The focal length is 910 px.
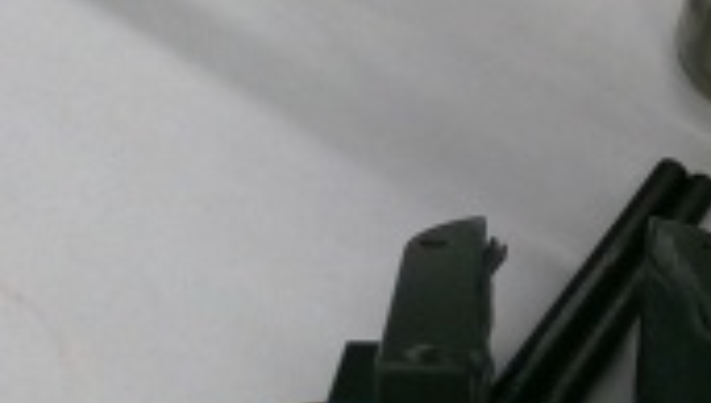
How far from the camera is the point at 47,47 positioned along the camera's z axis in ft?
0.470

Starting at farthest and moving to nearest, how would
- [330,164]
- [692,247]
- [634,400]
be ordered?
[330,164]
[634,400]
[692,247]

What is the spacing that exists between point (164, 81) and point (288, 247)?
0.111 feet

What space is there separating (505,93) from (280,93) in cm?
3.2

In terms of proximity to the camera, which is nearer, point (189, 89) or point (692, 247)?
point (692, 247)

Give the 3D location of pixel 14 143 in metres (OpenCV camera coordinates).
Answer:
(-0.048, -0.008, 0.136)

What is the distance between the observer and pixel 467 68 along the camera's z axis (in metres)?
0.129

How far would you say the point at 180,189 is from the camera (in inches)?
5.06

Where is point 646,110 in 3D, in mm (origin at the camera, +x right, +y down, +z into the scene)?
(40, -13, 121)

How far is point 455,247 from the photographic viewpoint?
0.086 m

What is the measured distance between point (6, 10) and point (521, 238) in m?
0.088

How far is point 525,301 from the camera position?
0.112 m

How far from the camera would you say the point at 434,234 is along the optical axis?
0.089 metres

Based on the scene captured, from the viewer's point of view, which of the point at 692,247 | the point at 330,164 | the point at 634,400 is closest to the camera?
the point at 692,247

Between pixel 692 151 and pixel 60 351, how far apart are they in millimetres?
87

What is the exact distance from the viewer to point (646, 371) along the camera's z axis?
0.304 ft

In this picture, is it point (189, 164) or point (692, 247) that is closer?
point (692, 247)

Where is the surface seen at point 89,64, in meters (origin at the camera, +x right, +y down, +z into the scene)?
(-0.039, -0.020, 0.140)

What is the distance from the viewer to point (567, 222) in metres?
0.116

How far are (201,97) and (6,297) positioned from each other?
0.123 ft

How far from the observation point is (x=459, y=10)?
133mm

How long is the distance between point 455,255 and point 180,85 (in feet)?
0.214

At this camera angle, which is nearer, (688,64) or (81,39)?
(688,64)
